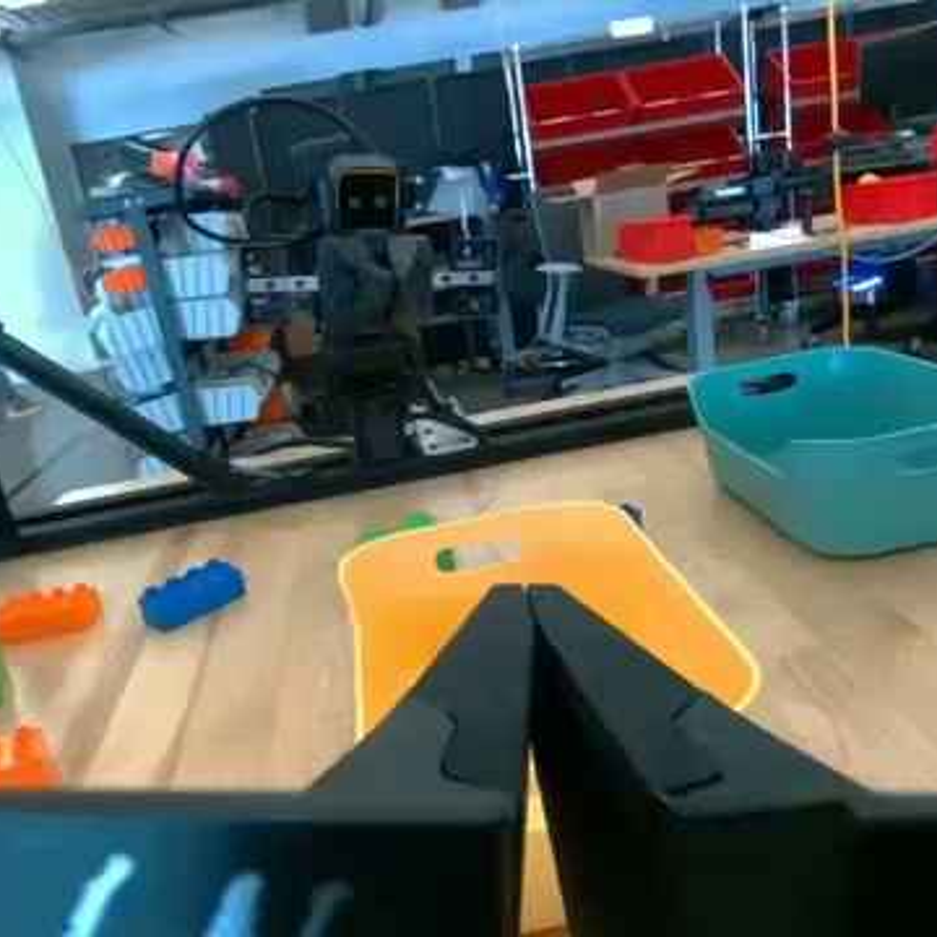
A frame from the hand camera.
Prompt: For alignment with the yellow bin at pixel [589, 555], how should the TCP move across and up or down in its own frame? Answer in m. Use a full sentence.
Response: In the end effector's frame, pointing the fingers straight at the yellow bin at pixel [589, 555] calls for a shift of 0.061 m to the right and 0.126 m down.

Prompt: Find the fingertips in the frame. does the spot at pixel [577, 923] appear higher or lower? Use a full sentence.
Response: The spot at pixel [577, 923] is lower in the frame.

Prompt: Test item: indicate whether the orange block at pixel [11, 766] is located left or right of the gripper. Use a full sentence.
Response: In the photo, the orange block at pixel [11, 766] is found to the left of the gripper.

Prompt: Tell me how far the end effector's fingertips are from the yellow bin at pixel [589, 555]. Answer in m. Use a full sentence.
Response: The distance separating the yellow bin at pixel [589, 555] from the fingertips is 0.309 m.

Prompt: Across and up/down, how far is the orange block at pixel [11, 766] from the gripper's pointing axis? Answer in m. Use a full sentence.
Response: To line the gripper up with the orange block at pixel [11, 766] in its own frame, it should move 0.211 m to the left and 0.209 m down.

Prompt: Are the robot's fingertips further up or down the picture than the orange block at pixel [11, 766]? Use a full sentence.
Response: The robot's fingertips are further up in the picture.

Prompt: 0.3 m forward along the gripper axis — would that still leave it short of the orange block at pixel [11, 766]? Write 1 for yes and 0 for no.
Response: 0

